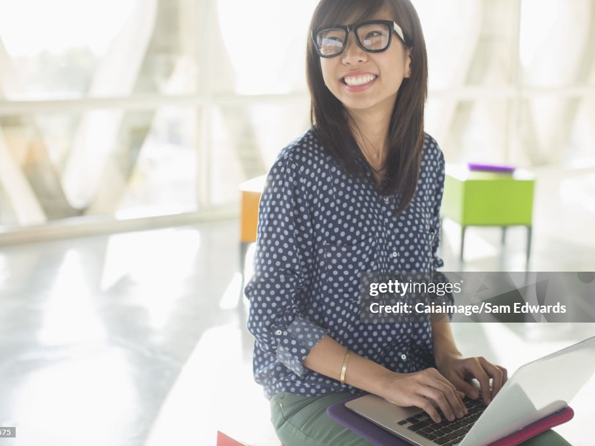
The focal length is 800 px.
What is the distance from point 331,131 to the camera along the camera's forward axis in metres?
1.81

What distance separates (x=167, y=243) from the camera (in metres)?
5.86

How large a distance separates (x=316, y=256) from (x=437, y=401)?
1.38 feet

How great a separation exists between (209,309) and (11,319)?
1.03 metres

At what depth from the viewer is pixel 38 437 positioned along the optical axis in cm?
292

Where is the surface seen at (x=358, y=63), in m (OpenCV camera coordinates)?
(0.13, -0.35, 1.76)

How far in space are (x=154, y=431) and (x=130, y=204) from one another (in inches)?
155

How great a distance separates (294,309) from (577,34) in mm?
9051

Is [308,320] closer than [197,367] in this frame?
Yes

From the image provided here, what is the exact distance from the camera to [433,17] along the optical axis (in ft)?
28.5

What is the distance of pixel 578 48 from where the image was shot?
9.77 metres

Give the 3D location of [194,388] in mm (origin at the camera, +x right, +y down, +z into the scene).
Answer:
(-433, 698, 3383)

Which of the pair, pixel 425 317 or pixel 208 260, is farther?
pixel 208 260

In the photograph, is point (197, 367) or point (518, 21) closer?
point (197, 367)

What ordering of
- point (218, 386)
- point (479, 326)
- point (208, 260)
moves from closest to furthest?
1. point (218, 386)
2. point (479, 326)
3. point (208, 260)

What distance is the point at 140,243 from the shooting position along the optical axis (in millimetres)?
5816

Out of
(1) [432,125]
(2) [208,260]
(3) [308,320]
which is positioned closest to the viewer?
(3) [308,320]

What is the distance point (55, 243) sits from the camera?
5771 mm

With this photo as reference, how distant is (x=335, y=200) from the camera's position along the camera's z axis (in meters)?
1.78

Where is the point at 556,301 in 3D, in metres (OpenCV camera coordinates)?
(0.61, 0.18, 1.88)

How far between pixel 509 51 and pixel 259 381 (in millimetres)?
7741

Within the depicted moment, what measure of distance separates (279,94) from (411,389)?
578cm

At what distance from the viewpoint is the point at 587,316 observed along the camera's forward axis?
242 cm
